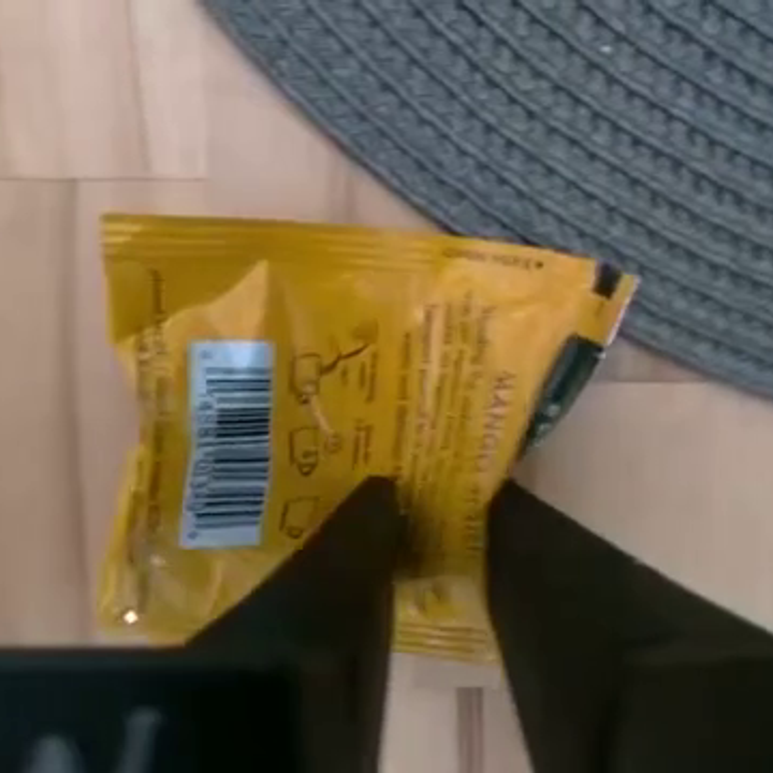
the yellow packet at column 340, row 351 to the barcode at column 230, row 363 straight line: 1.3 cm
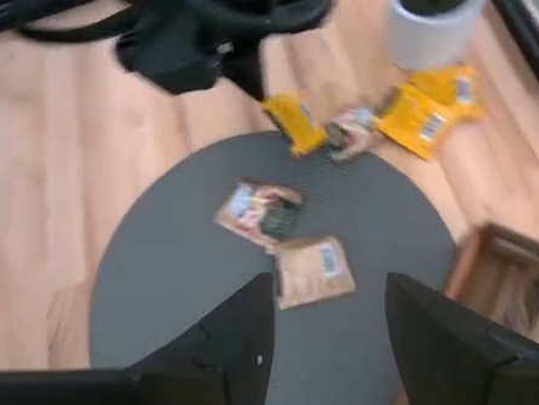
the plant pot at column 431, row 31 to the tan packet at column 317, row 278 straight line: 26.8 cm
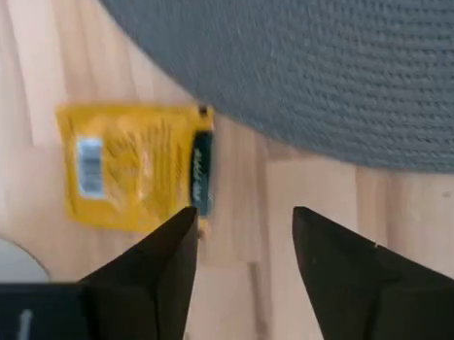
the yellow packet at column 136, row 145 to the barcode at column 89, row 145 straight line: 2.3 cm
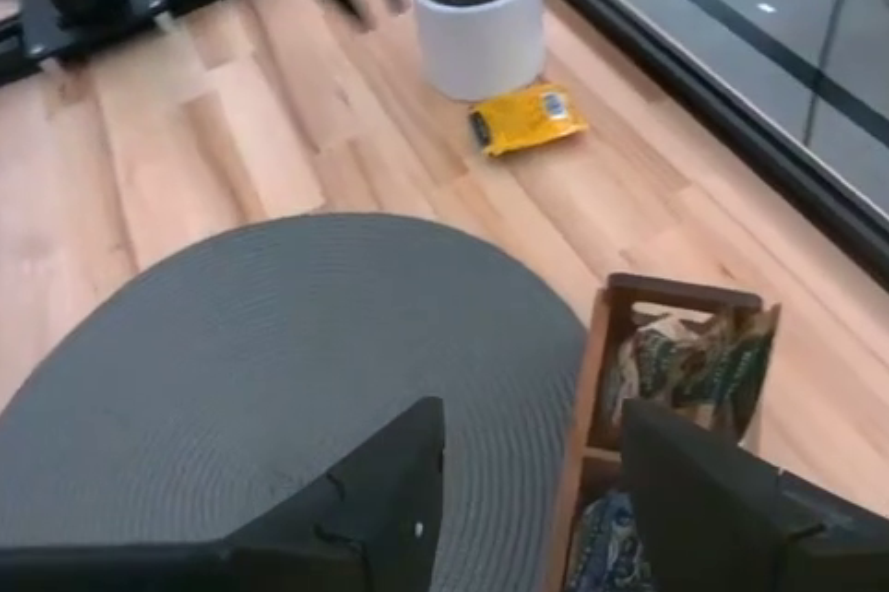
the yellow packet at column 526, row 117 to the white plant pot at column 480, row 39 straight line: 6.0 cm
